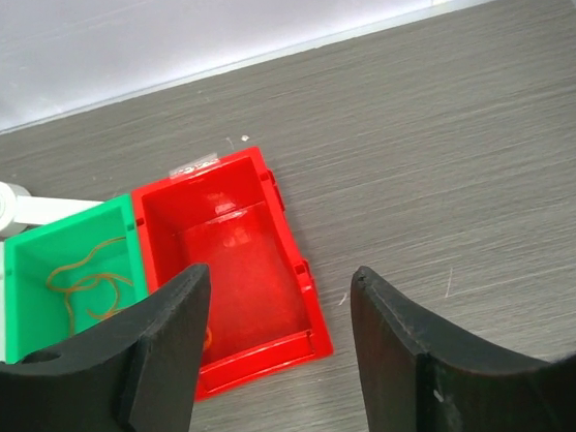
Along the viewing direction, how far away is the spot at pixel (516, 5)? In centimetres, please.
51.5 cm
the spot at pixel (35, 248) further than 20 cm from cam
yep
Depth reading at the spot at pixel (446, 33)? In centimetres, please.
51.5 cm
